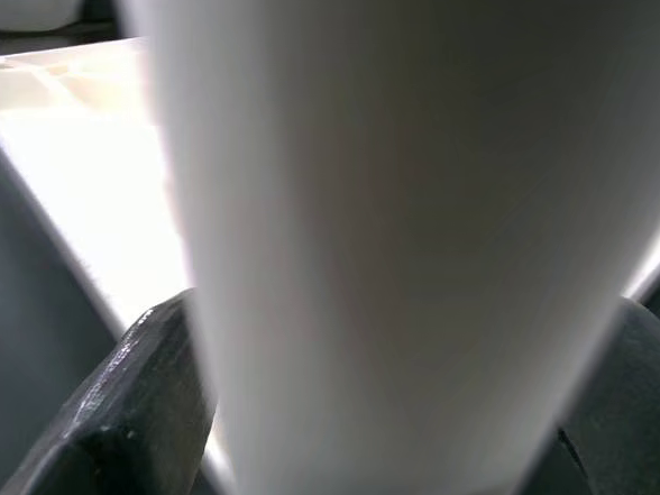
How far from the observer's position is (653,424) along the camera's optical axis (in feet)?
0.208

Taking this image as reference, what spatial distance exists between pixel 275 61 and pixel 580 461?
8.6 cm

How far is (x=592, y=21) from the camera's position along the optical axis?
51mm

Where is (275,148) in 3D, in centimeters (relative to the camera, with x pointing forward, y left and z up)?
(6.0, 0.7, 1.3)

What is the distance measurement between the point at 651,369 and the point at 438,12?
6.0 cm

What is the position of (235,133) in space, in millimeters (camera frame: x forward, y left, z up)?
(71, 15, 18)

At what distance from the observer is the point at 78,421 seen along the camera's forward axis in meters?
0.063

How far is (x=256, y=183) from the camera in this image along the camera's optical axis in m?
0.064

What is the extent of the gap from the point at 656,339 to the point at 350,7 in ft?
0.233

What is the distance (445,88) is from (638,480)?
65 millimetres

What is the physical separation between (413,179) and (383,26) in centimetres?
1.7

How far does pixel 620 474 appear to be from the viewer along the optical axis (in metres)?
0.070

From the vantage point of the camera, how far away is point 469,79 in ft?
0.159

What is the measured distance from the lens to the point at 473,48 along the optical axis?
0.048 meters

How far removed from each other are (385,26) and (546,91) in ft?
0.064

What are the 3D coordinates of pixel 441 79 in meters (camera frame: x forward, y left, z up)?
(0.049, -0.012, 0.018)

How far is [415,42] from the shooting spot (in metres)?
0.049

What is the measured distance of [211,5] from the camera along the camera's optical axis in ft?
0.247
